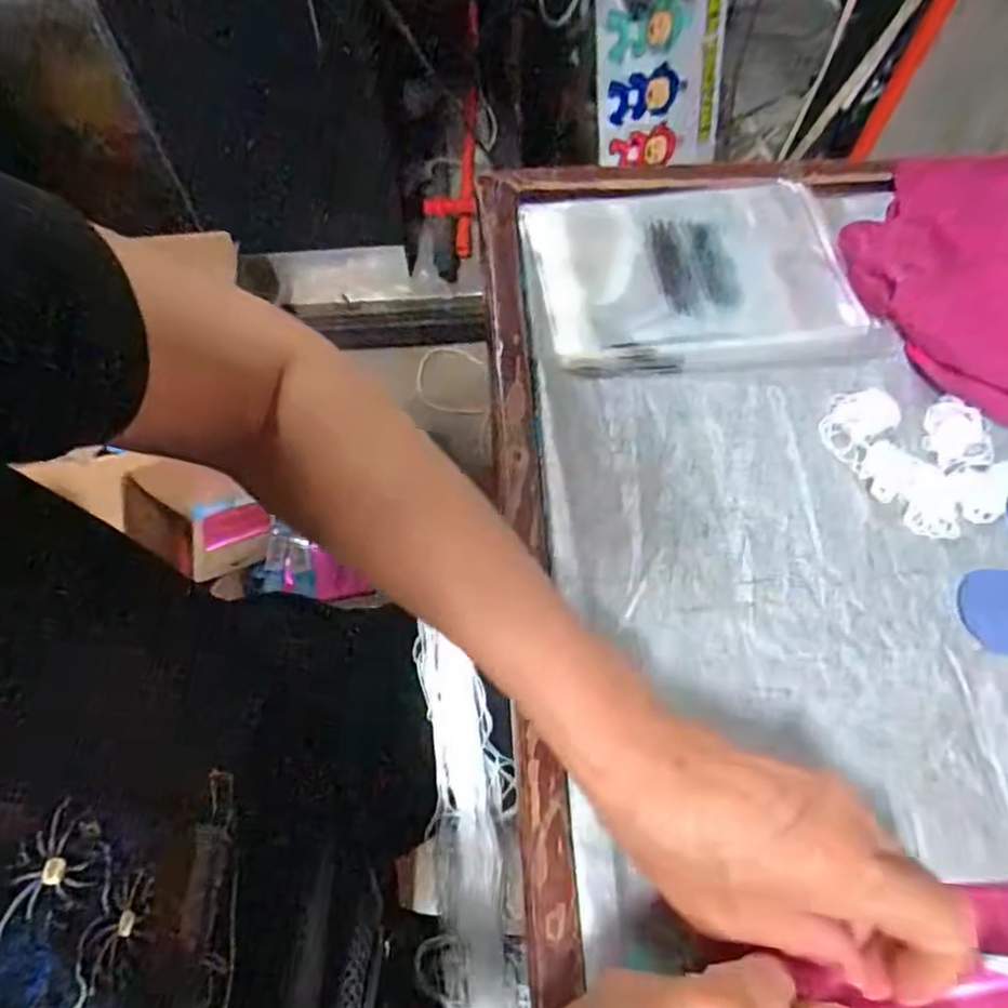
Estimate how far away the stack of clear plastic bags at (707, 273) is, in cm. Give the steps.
Edges: (520, 209), (892, 347)
Actual size: about 25.3 cm
Size in pixels = sqrt((892 - 520)^2 + (347 - 209)^2) = 397 px
Focal length: about 690 px
Distance from the camera = focal length * actual size / size in pixels = 690 * 25.3 / 397 = 44.0 cm
